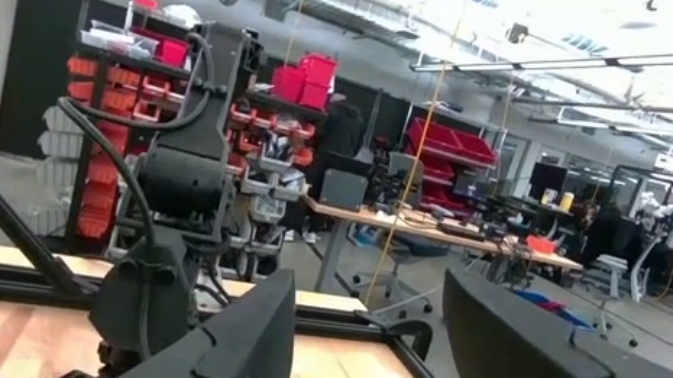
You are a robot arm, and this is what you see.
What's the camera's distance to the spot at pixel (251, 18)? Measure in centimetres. 491.4 centimetres
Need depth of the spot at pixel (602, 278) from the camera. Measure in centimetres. 411.4 centimetres
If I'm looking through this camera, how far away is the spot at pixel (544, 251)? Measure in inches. 115.8 inches
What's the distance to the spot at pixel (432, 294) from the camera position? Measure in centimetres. 369.9 centimetres
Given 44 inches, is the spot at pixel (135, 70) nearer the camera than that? no
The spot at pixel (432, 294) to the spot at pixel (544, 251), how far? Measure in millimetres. 1037 millimetres
